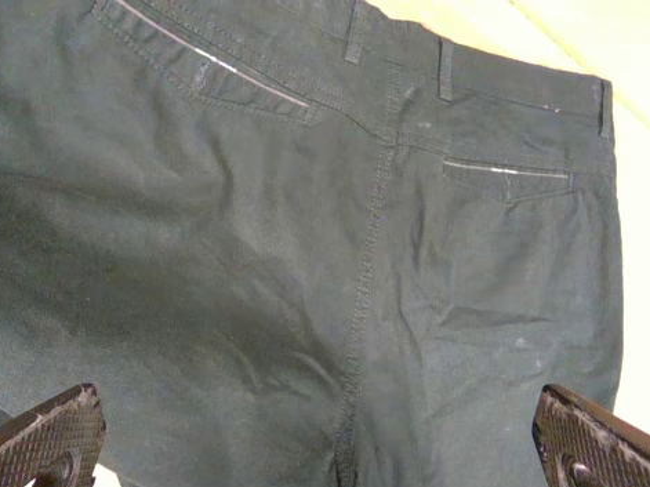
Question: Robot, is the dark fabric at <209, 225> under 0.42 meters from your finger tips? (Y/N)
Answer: Y

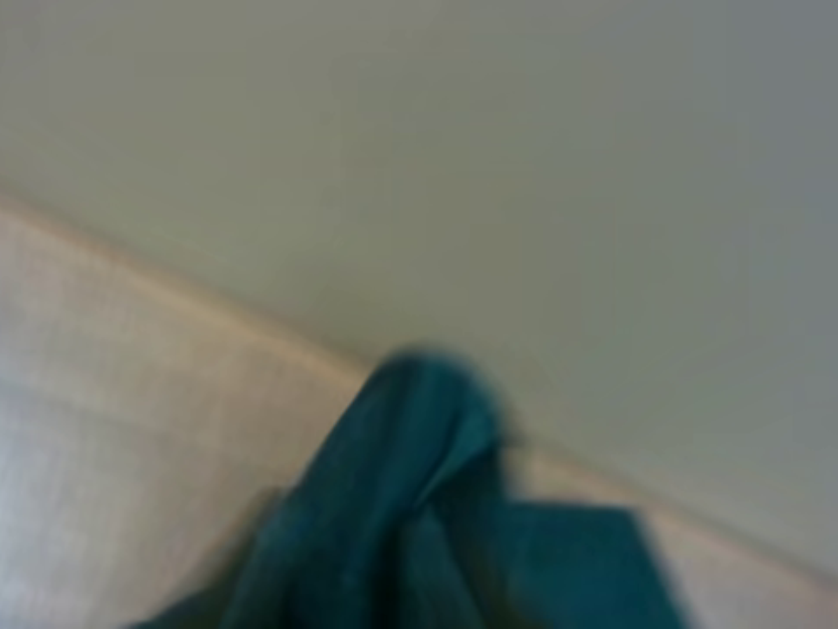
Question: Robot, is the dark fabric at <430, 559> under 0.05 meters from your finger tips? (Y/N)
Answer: Y

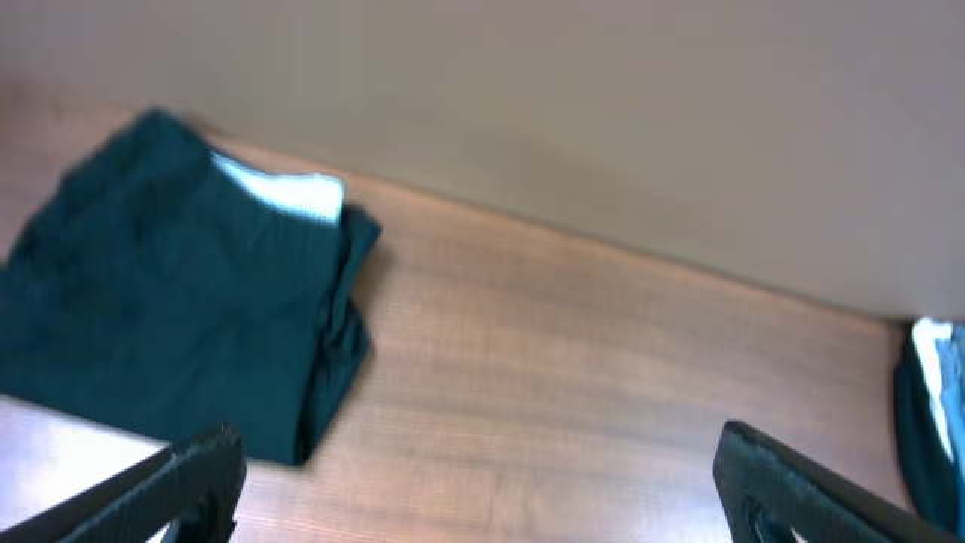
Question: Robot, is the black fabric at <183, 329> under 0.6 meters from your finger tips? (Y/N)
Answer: Y

